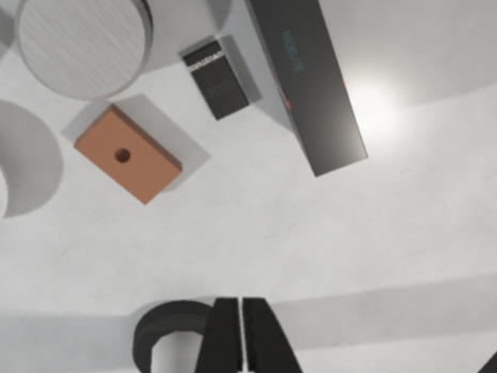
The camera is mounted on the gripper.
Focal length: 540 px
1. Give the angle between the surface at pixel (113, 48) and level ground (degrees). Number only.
0
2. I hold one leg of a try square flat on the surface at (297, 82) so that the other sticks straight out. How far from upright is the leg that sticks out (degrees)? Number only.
0
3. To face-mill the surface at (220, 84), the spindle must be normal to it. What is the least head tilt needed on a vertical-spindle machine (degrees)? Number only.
0
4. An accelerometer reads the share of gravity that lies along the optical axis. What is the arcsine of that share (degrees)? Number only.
60
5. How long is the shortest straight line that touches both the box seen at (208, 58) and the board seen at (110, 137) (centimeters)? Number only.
4.4
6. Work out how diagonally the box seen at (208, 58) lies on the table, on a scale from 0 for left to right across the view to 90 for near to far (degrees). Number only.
65
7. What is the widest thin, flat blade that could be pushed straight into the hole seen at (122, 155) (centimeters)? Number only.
1.2
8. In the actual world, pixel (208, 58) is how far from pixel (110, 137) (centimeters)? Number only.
8.9
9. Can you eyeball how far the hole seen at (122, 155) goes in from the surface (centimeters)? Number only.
0.9
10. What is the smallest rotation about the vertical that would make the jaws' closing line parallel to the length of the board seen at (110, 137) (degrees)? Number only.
46
